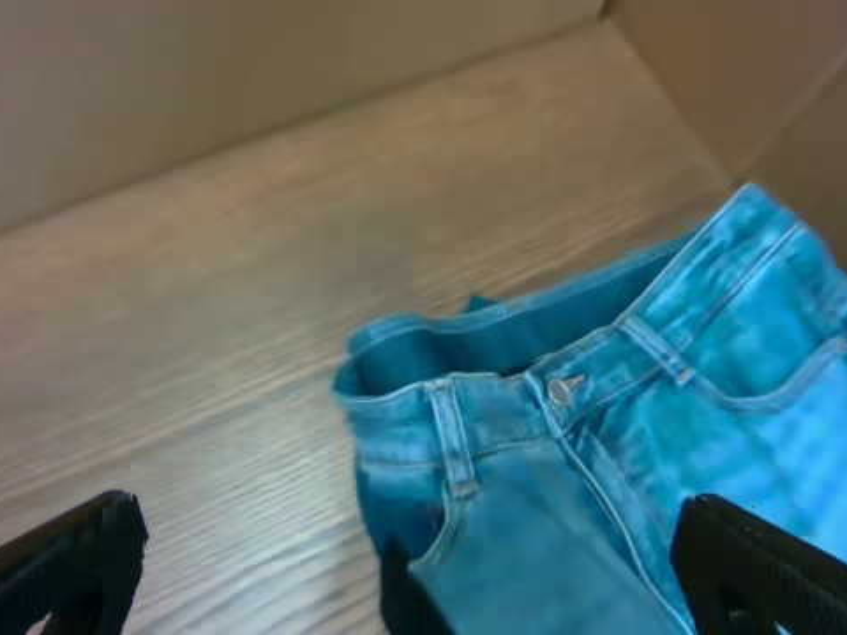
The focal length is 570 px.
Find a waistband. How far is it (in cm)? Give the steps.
Position in the image: (477, 381)
Opposite edges: (350, 420), (824, 247)
Size in pixels = sqrt((824 - 350)^2 + (420 - 247)^2) = 505 px
Real size ≈ 24.2 cm
Distance from the camera = focal length * real size / size in pixels = 570 * 24.2 / 505 = 27.3 cm
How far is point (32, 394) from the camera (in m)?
0.33
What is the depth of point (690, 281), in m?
0.30
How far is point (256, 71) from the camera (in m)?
0.35
